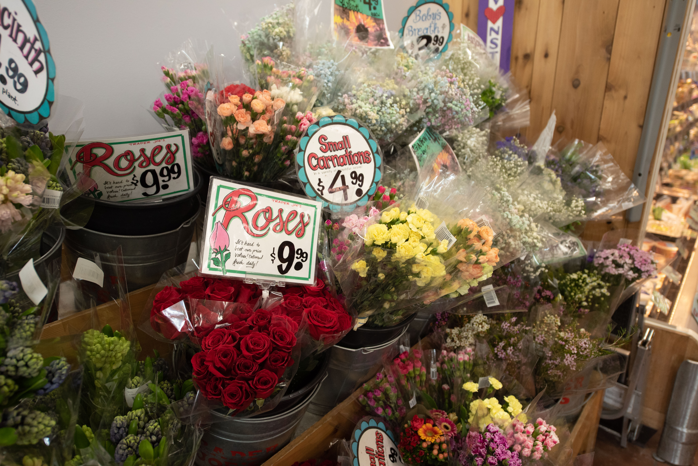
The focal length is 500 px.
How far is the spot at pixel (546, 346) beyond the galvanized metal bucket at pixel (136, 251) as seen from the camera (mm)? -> Around 192mm deeper.
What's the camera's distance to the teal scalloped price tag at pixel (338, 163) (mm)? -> Estimated at 853mm.
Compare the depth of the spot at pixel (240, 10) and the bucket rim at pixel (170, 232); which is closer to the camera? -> The bucket rim at pixel (170, 232) is nearer.
